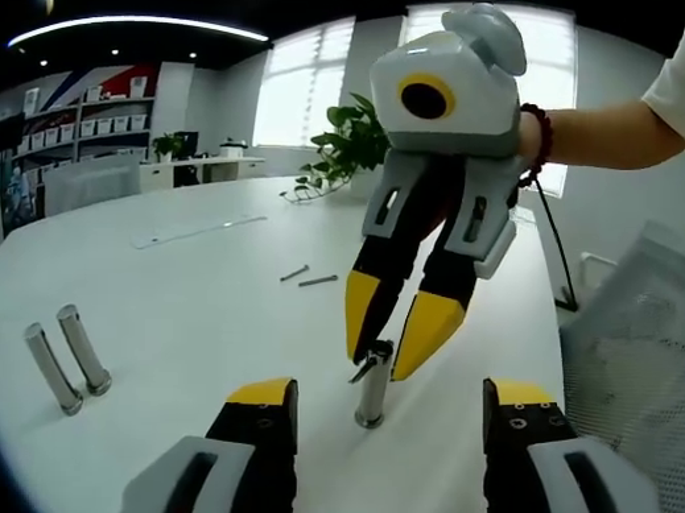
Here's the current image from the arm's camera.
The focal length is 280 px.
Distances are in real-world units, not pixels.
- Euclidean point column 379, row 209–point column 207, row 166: 3946 mm
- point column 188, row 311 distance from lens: 247 mm
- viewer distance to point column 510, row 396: 79 mm
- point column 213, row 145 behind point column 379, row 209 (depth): 4502 mm
